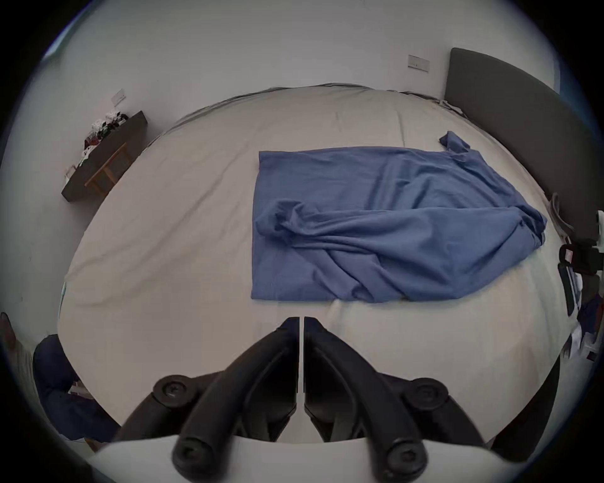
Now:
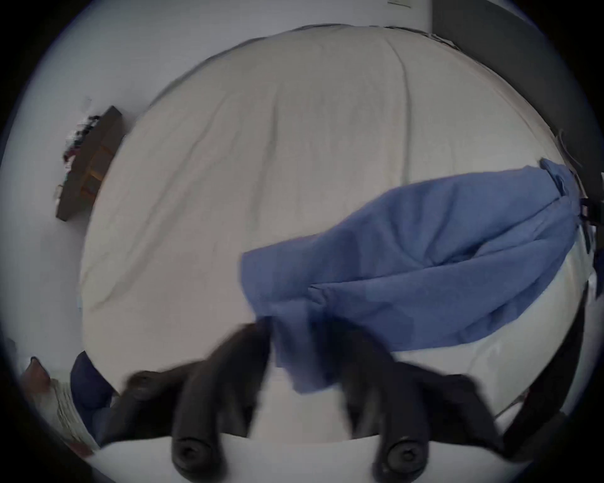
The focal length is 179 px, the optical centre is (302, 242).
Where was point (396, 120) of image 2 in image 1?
[378, 207]
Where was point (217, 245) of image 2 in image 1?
[201, 297]
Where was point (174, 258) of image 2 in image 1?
[161, 295]
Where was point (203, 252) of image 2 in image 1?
[188, 299]
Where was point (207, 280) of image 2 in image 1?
[187, 324]
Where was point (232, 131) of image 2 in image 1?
[232, 189]
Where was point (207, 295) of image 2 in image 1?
[185, 336]
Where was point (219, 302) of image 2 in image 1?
[195, 345]
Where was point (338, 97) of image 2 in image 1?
[332, 175]
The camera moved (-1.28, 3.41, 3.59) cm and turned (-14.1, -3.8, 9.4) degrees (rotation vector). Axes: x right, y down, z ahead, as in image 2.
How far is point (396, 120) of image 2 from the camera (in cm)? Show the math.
In image 1: (378, 207)
Lens distortion: too large to triangulate
Depth ~ 17.5 cm
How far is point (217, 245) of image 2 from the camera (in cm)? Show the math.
In image 1: (201, 297)
Lens distortion: too large to triangulate
Depth ~ 17.8 cm
